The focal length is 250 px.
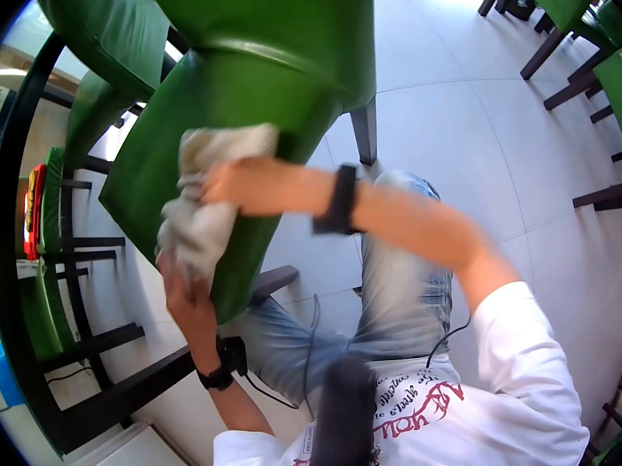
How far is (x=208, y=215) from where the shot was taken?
0.272 metres

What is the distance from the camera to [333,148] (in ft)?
2.433

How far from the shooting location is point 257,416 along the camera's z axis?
316 millimetres

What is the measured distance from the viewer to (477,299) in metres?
0.215

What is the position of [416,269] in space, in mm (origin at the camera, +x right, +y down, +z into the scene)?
(173, 60, 375)

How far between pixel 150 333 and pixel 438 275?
1.260m

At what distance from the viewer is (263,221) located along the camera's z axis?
1.120 ft

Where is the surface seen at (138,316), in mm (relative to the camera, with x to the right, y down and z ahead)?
(-881, 417, 968)

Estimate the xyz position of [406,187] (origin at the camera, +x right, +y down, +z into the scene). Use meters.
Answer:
(0.164, -0.079, 0.395)

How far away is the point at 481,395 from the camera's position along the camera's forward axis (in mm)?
153

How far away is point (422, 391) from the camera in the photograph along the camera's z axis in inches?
8.92

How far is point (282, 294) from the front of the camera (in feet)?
2.520

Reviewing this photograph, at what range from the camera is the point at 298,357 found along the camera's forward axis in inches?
17.88
